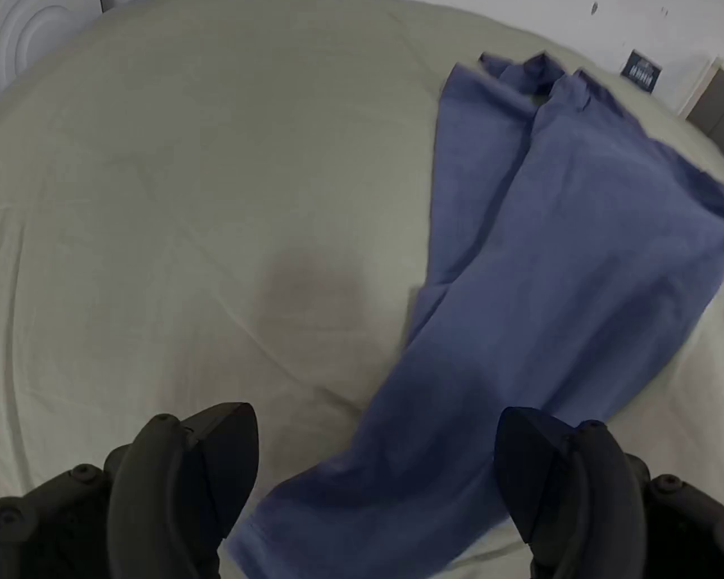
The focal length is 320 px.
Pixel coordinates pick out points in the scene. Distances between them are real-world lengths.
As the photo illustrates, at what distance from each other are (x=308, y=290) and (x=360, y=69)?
25.4 cm

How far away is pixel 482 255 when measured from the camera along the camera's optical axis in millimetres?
167

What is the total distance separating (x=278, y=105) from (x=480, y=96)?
0.184 m

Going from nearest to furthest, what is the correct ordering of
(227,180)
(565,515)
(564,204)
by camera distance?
(565,515), (227,180), (564,204)

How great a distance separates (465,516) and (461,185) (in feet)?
0.626

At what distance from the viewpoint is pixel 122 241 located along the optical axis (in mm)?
150

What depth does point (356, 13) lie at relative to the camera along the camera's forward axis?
407 mm

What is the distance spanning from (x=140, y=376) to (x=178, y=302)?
0.131 feet

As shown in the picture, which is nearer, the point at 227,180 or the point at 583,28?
the point at 227,180

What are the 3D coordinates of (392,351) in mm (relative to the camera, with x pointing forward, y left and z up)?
(139, -13, -28)

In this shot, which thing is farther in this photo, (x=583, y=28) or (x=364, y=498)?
(x=583, y=28)

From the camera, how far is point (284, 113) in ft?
0.715

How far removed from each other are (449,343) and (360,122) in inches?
6.98

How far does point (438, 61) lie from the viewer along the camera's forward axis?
31.6 centimetres

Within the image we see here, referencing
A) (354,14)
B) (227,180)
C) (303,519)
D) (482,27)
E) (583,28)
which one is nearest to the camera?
(303,519)

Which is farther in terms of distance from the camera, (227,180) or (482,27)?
(482,27)

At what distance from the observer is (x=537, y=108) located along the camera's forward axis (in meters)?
0.251

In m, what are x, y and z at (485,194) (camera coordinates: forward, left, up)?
(0.197, -0.082, 0.064)

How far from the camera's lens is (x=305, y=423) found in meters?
0.120

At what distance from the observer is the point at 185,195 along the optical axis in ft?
0.556

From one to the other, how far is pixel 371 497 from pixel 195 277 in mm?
128

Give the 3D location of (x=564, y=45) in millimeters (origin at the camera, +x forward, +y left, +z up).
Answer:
(672, -641, 780)

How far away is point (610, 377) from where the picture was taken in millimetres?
135
